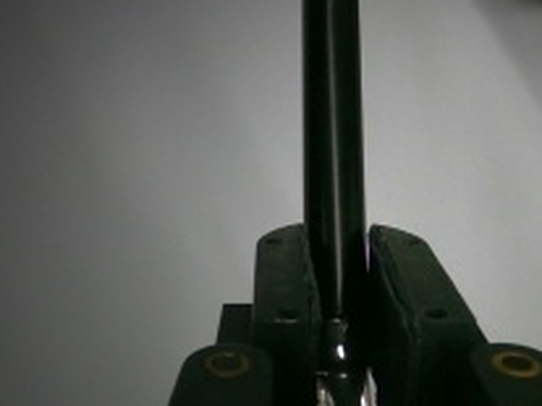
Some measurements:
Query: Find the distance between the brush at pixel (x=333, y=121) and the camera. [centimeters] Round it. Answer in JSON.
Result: {"estimate_cm": 9}
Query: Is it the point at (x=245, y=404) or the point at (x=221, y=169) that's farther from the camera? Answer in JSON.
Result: {"estimate": "point at (x=221, y=169)"}
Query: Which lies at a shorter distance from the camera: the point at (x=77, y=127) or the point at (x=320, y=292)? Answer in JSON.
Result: {"estimate": "point at (x=320, y=292)"}
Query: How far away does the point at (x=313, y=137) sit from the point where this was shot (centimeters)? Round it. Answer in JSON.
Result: {"estimate_cm": 9}
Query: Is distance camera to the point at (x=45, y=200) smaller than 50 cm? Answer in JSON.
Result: {"estimate": true}
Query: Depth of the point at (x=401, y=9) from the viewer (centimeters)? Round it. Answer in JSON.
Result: {"estimate_cm": 22}
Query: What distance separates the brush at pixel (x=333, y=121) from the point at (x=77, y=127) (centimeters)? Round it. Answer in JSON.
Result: {"estimate_cm": 15}
